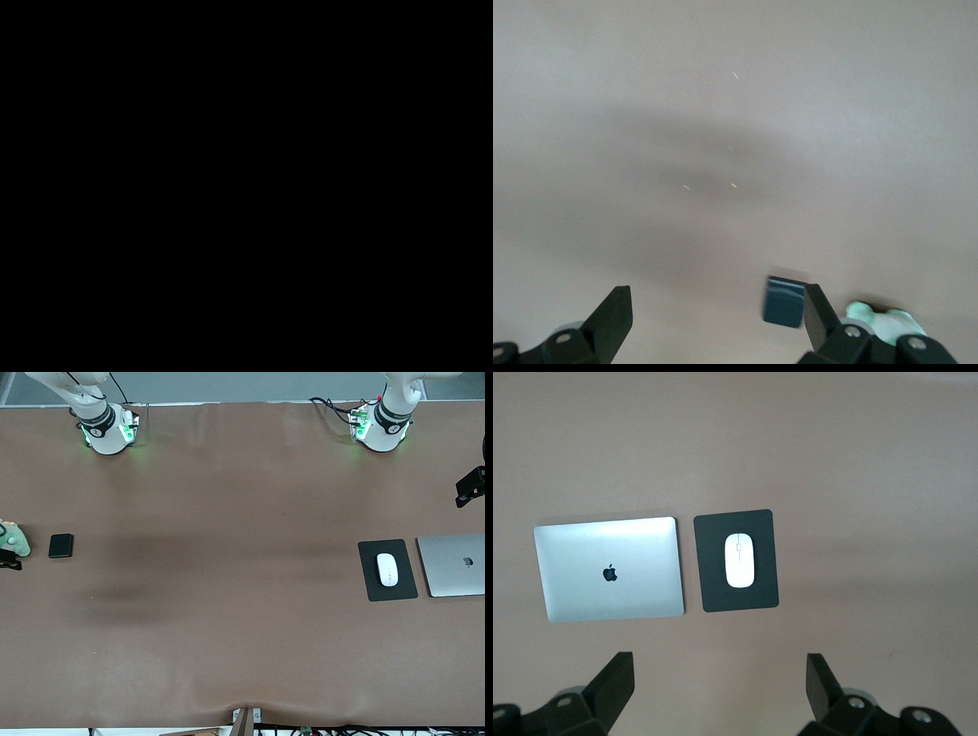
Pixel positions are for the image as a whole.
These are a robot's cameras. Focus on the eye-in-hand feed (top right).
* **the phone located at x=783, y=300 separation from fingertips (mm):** 390
